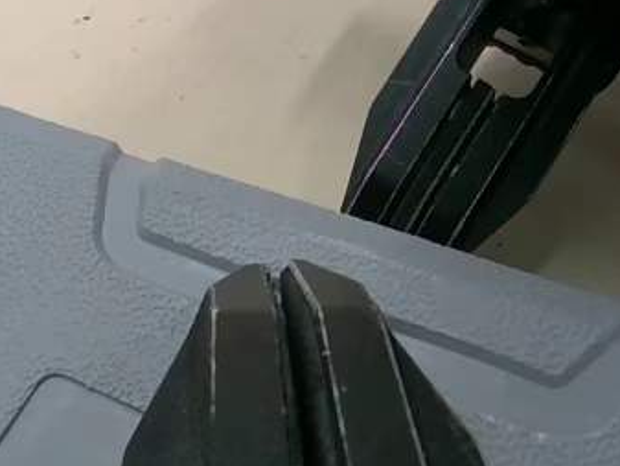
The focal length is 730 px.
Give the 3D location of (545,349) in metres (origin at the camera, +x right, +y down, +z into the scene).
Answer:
(0.032, 0.016, 0.100)

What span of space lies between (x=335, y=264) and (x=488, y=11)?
0.058 m

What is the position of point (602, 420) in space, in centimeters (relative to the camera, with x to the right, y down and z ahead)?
(3.8, 2.4, 9.4)

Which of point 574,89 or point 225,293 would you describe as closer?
point 225,293

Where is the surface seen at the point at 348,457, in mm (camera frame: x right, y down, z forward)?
(3, 19, 59)

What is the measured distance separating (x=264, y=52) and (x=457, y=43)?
55 millimetres

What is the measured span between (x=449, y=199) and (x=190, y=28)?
0.090m

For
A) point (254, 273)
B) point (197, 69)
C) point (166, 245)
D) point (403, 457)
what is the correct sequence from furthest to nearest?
point (197, 69) > point (166, 245) > point (254, 273) > point (403, 457)

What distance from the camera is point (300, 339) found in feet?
0.245

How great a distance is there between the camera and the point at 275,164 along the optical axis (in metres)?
0.153

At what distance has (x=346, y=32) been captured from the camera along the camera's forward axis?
17.9 centimetres

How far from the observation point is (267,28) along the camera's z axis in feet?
0.595

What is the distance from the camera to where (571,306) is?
0.103 metres

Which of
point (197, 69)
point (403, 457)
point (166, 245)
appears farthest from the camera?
point (197, 69)

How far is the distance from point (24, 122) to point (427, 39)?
0.075 m

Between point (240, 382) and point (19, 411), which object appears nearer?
point (240, 382)

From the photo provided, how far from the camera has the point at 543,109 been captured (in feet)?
0.429

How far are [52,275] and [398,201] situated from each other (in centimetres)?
5.8

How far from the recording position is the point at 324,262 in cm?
10.8

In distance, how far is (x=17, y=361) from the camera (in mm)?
101

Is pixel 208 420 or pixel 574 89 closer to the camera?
pixel 208 420

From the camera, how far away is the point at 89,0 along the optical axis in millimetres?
190

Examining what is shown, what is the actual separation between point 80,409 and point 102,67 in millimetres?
103
